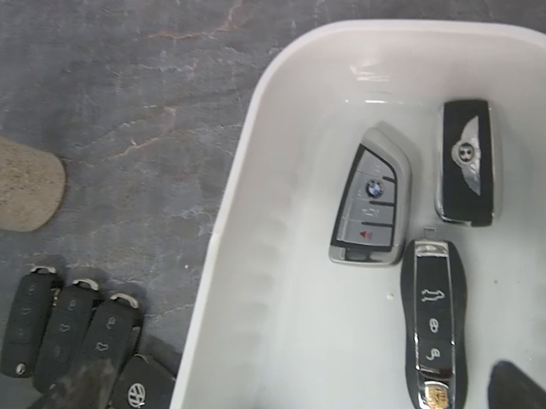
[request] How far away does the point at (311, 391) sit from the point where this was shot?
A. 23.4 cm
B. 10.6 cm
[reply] A
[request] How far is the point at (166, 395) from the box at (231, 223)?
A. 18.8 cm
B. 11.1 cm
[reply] B
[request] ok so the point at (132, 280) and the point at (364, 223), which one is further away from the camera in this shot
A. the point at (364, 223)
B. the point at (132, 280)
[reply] B
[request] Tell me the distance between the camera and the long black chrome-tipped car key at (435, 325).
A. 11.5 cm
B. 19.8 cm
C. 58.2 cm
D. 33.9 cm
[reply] B
